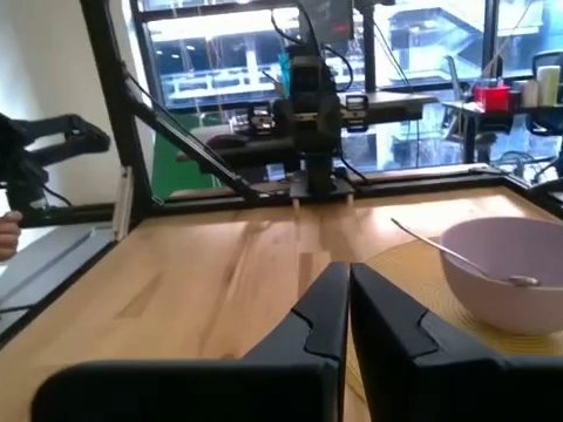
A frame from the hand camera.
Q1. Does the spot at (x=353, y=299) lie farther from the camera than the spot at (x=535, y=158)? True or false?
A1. false

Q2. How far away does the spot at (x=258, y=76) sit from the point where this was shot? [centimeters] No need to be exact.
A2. 343cm

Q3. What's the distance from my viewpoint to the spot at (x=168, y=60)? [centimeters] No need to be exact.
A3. 342cm

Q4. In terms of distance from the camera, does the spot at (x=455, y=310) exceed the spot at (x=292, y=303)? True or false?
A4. false

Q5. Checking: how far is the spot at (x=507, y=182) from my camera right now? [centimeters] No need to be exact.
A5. 70cm

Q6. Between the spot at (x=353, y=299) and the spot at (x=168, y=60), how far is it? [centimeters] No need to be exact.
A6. 373cm

